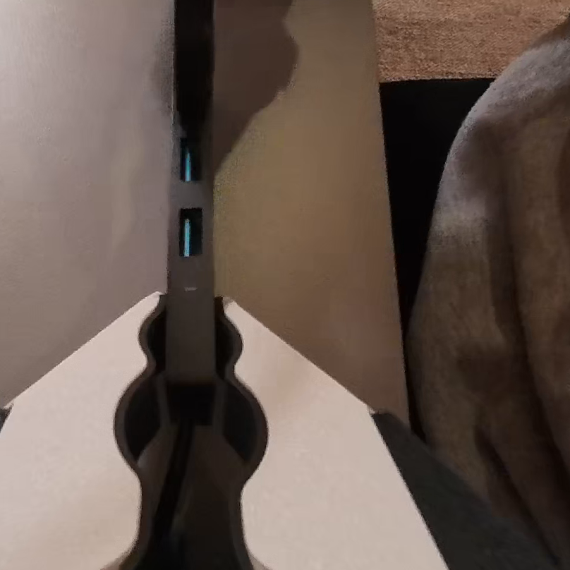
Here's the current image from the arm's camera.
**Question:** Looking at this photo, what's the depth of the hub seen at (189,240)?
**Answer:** It's roughly 13.4 centimetres from the lens.

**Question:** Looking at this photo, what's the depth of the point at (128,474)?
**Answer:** It's roughly 7.7 centimetres from the lens.

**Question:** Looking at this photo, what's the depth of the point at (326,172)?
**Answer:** It's roughly 18.4 centimetres from the lens.

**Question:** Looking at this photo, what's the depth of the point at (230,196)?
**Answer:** It's roughly 17.4 centimetres from the lens.

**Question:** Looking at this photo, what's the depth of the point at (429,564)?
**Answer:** It's roughly 7.1 centimetres from the lens.

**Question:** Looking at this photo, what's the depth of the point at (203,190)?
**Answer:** It's roughly 13.7 centimetres from the lens.

